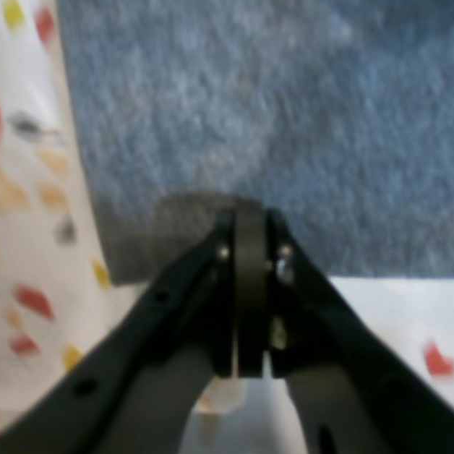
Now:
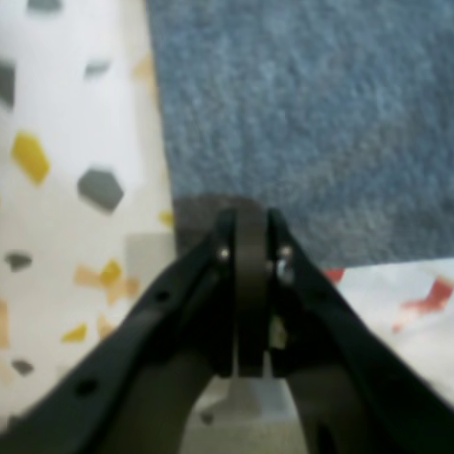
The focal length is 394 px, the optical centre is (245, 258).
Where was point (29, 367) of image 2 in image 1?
hidden
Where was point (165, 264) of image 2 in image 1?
hidden
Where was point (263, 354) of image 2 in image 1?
on the gripper
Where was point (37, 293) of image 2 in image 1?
hidden
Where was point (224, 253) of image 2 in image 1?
on the gripper
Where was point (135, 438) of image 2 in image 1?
on the gripper
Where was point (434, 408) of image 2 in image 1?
on the gripper
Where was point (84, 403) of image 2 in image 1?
on the gripper
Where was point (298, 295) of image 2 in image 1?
on the gripper
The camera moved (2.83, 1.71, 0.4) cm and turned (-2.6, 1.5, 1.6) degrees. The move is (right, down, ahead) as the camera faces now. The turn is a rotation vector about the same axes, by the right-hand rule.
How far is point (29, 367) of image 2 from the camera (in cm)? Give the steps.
In image 1: hidden, so can't triangulate
Estimated depth ~ 13.2 cm
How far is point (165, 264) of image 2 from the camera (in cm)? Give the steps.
In image 1: hidden, so can't triangulate
Estimated depth ~ 12.2 cm
